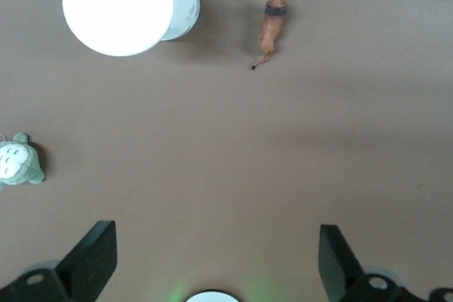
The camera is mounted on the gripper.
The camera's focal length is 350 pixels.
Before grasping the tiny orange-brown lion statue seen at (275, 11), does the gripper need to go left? no
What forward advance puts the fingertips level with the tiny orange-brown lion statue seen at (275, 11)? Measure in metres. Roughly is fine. 0.38
